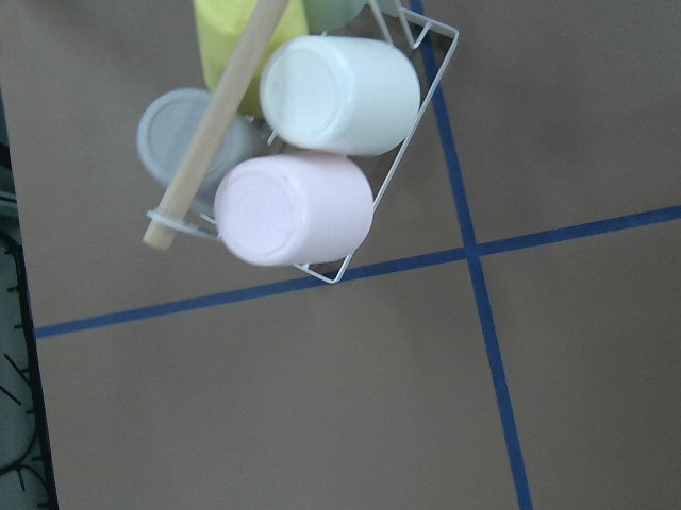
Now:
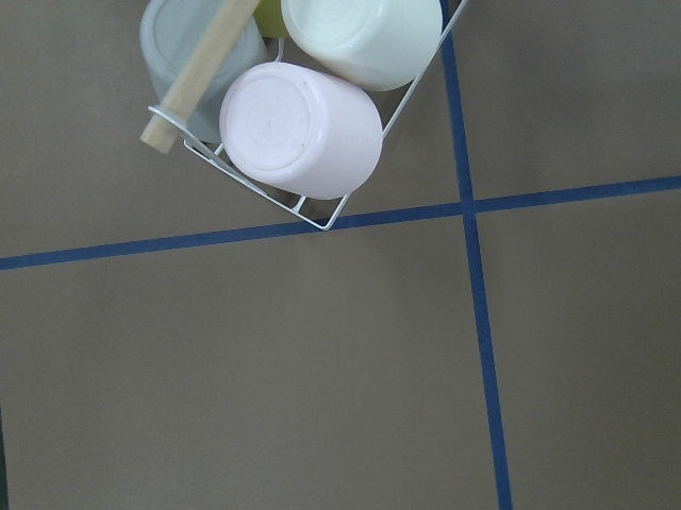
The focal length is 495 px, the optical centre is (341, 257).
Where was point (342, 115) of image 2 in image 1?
[324, 197]
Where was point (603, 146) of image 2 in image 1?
[603, 180]
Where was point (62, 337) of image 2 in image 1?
[102, 397]
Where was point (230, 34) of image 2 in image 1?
[215, 139]
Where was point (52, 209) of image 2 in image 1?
[87, 280]
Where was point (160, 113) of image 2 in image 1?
[157, 217]
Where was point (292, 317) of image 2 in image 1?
[310, 368]
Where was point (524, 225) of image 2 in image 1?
[528, 265]
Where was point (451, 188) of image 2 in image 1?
[454, 234]
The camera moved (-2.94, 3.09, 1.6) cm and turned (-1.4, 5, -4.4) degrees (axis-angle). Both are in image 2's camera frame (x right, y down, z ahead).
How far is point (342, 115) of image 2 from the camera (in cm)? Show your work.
Match in image 1: (324, 197)
Lens distortion: small
With the camera's turn undone = (324, 197) rotated by (1.4, -5, 4.4) degrees = (286, 181)
Shift in y = 181 - 115 = 66 px
Pixels from centre = 181 - 257 = -76 px
Depth = (focal length · move down - pixels from centre · move ahead) / shift = (495 · 3.09 - (-76) · 1.6) / 66 = (1529.55 - (-121.6)) / 66 = 1651.15 / 66 = 25.0 cm
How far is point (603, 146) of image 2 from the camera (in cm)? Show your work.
Match in image 1: (603, 180)
Lens distortion: small
With the camera's turn undone = (603, 180) rotated by (1.4, -5, 4.4) degrees = (556, 189)
Shift in x = 556 - 603 = -47 px
Pixels from centre = 556 - 341 = 215 px
Depth = (focal length · move right - pixels from centre · move ahead) / shift = (495 · (-2.94) - 215 · 1.6) / (-47) = (-1455.3 - 344) / (-47) = -1799.3 / (-47) = 38.3 cm
